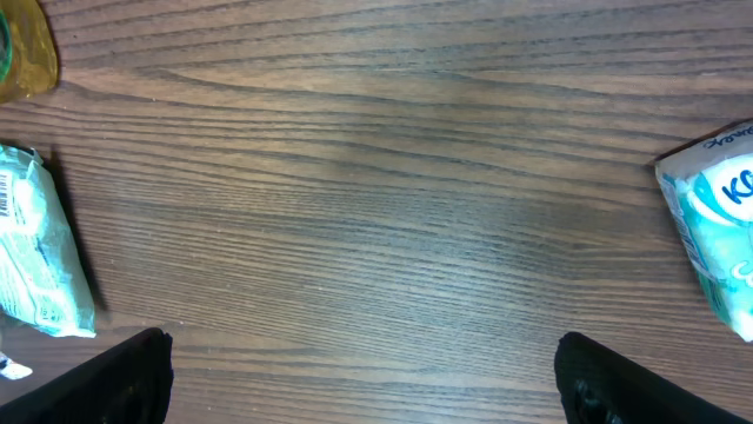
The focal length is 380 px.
gripper tip distance to the tissue pack at (718, 236) - 0.129 m
